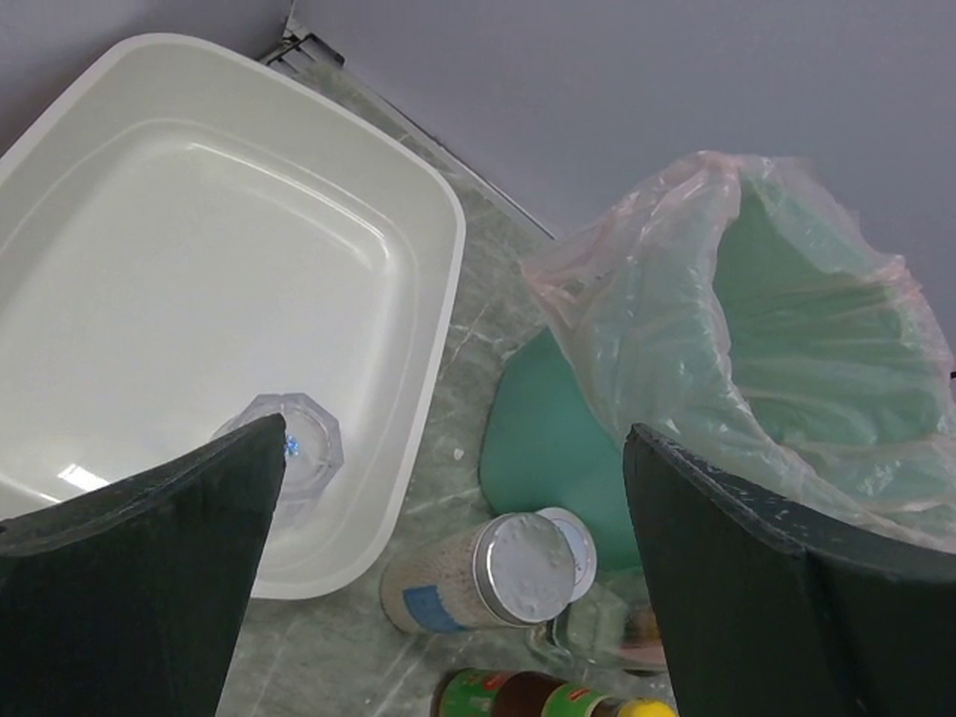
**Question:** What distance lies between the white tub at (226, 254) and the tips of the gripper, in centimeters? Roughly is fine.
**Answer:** 37 cm.

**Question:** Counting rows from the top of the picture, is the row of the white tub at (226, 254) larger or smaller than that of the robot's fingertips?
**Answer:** Smaller.

